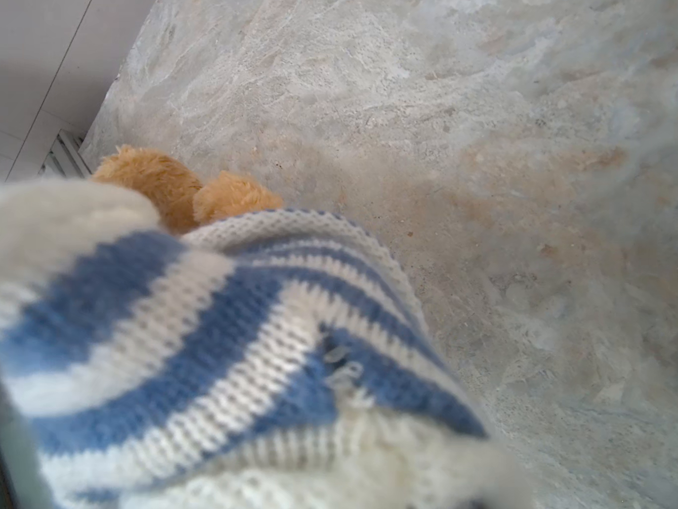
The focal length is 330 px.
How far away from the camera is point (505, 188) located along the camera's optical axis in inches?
10.51

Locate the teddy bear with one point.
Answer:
(172, 190)

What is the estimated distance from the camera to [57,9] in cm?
42.9

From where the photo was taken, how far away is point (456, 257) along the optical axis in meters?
0.270

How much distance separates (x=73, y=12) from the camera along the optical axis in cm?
44.5

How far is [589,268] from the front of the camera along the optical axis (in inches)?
9.61

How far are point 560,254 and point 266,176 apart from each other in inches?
9.80

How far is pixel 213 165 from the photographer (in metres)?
0.371

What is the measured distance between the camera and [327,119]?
1.073 ft

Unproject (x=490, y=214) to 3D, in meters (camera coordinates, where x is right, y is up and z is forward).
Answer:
(0.105, 0.026, 0.267)

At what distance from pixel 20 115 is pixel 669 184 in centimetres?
75.0

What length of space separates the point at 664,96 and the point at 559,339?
150 millimetres

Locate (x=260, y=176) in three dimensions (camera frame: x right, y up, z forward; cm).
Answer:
(-8.5, 7.6, 34.5)

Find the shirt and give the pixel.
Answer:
(203, 333)

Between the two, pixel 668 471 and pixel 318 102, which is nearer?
pixel 668 471

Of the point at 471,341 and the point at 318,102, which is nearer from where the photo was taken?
the point at 471,341

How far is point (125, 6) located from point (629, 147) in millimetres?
646

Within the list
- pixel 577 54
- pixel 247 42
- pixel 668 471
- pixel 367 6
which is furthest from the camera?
pixel 247 42

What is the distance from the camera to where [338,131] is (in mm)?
321
